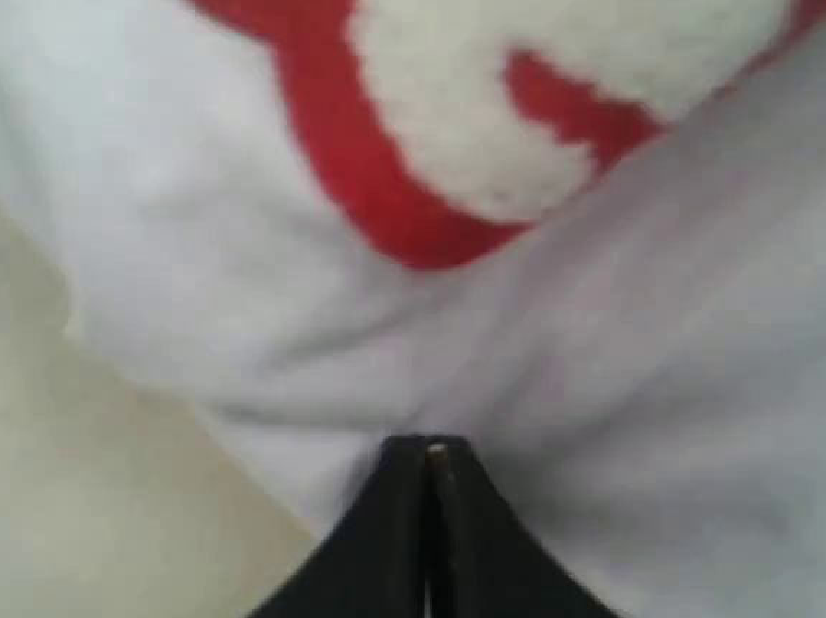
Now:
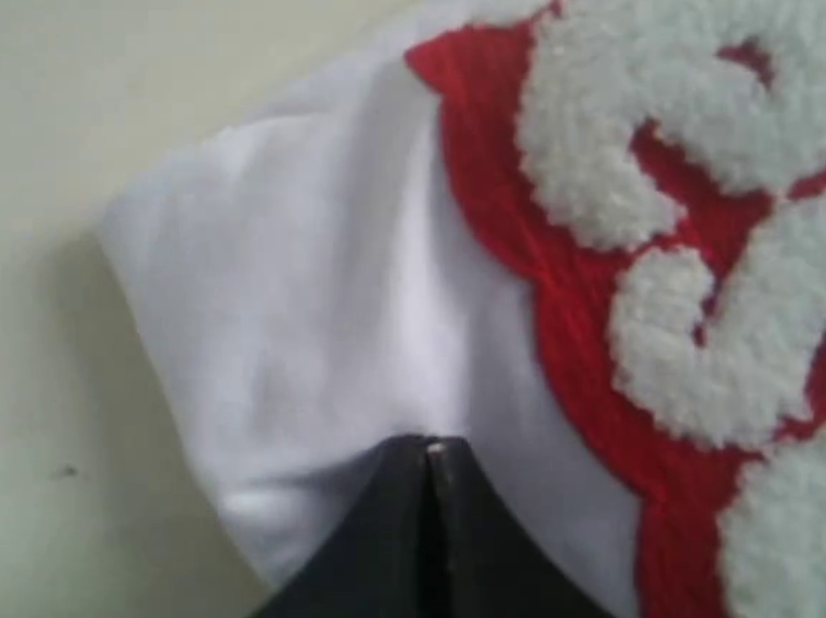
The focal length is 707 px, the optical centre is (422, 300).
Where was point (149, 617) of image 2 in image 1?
[45, 333]
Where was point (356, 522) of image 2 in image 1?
on the gripper
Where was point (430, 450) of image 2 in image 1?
on the gripper
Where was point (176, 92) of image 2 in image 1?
out of view
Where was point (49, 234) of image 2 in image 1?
out of view
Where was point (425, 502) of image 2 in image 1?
on the gripper
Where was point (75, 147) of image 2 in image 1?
out of view
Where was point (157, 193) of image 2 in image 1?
out of view
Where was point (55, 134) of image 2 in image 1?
out of view
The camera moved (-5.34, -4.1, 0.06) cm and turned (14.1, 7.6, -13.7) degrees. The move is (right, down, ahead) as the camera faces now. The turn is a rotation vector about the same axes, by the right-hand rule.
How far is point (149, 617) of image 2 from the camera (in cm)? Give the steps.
Match in image 1: (45, 333)
Lens distortion: small
Corrected for the turn = (45, 333) rotated by (-14.1, -7.6, 13.7) degrees = (-117, 407)
Parallax in x = -117 - 149 = -266 px
Pixels from centre = -117 - 422 = -539 px
Depth = (focal length · move right - pixels from centre · move ahead) / parallax = (707 · (-5.34) - (-539) · 0.06) / (-266) = (-3775.38 - (-32.34)) / (-266) = -3743.04 / (-266) = 14.1 cm
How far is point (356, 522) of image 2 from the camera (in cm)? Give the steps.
Match in image 1: it moves with the camera, so can't triangulate
Depth ≈ 8.8 cm
